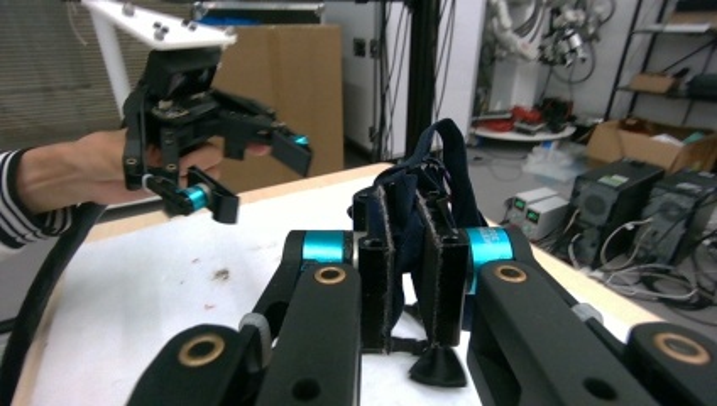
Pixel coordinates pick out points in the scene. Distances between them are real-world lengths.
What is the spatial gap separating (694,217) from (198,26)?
68.87 inches

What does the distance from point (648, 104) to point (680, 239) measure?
1.689 metres

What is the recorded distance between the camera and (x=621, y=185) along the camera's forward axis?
1.370 metres

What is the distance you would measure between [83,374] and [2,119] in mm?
2507

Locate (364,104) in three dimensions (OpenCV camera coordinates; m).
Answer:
(0.032, -0.615, 2.314)

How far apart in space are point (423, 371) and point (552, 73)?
349.8cm

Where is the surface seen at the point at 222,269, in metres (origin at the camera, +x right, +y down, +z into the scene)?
(-0.169, 0.084, 0.454)

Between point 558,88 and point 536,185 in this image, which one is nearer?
point 536,185

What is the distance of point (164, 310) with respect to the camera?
393 millimetres

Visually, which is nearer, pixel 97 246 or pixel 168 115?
pixel 168 115

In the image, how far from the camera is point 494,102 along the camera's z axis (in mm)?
2991

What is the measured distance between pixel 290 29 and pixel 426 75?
0.819m

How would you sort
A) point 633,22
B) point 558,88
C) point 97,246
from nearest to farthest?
point 97,246
point 633,22
point 558,88

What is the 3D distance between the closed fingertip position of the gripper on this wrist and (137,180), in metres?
0.185

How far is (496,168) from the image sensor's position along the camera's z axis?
8.204ft

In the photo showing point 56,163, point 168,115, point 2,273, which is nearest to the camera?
point 168,115

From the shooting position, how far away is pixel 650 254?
4.774 feet

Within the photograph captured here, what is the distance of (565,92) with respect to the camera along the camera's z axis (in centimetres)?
309.5

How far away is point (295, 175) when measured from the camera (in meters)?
2.116

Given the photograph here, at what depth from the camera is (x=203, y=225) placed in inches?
21.69

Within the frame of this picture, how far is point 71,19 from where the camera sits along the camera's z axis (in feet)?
6.594

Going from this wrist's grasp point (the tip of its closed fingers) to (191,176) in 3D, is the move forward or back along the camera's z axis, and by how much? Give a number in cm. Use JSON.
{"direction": "forward", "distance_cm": 11.9}

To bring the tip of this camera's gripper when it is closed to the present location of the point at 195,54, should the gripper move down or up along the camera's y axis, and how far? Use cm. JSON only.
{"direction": "up", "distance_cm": 10.9}

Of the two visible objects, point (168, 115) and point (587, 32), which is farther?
point (587, 32)

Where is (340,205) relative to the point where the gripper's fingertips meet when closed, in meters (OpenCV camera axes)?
(-0.039, -0.001, 0.494)

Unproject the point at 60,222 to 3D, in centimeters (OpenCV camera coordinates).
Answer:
(-27.3, 1.9, 33.2)

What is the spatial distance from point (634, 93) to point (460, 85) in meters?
1.372
